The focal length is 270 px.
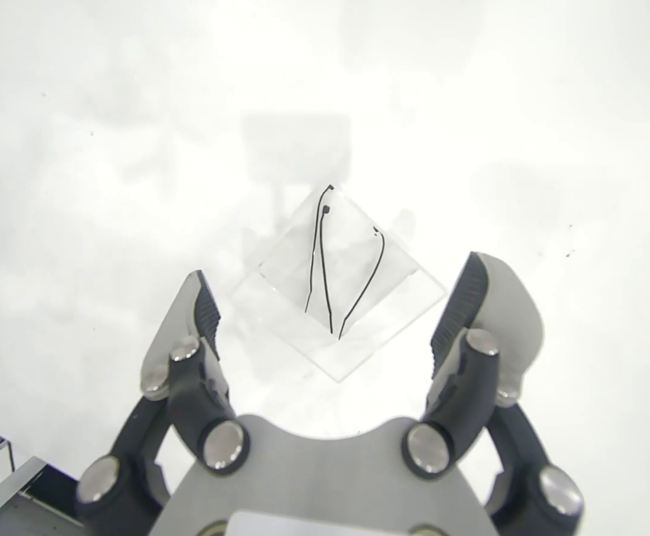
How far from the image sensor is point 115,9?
0.469 feet

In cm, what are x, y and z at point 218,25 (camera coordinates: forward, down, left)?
(14.3, -13.5, 5.9)

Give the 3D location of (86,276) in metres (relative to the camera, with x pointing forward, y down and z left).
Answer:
(0.204, 0.005, 0.179)

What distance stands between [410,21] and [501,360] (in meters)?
0.171

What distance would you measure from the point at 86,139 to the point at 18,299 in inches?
5.67

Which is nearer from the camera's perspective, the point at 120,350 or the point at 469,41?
the point at 469,41

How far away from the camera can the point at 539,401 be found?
22.2 cm

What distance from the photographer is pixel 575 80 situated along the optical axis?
5.59 inches

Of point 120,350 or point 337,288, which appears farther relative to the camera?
point 120,350

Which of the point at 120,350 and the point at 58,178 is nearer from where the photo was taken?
the point at 58,178

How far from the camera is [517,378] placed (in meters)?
0.073

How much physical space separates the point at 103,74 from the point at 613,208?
32.1 centimetres

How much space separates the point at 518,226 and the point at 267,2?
198 millimetres

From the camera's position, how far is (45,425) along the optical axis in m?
0.262

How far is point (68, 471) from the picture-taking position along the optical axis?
28.8 cm

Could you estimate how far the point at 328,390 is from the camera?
23.2 centimetres

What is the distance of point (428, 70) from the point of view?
0.476 feet
